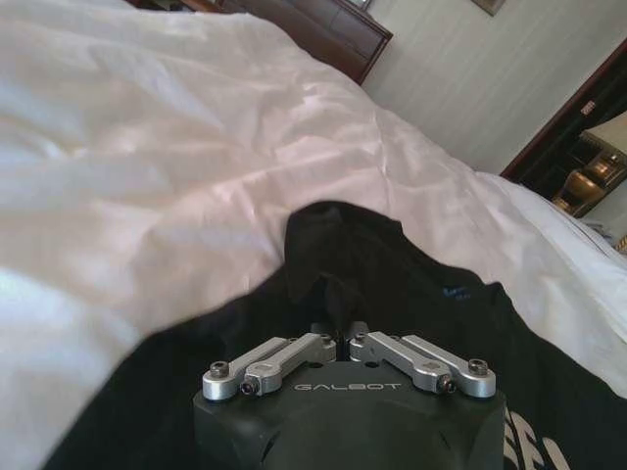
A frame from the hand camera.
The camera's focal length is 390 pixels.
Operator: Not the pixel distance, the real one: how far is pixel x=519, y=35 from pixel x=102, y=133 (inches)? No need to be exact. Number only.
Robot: 138
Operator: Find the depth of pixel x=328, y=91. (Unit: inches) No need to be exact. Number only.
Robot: 38
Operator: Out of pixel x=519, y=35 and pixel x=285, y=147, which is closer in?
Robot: pixel x=285, y=147
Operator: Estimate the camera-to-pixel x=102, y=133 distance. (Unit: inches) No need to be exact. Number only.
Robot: 12
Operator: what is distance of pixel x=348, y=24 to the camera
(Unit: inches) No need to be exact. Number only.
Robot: 102
